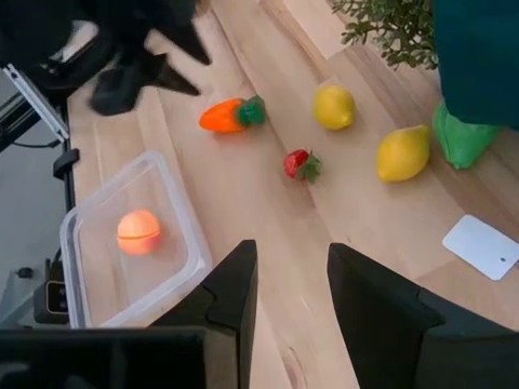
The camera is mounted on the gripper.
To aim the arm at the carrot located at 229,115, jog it 4.0 centimetres left and 0.1 centimetres up.
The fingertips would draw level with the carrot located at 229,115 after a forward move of 33.4 centimetres.
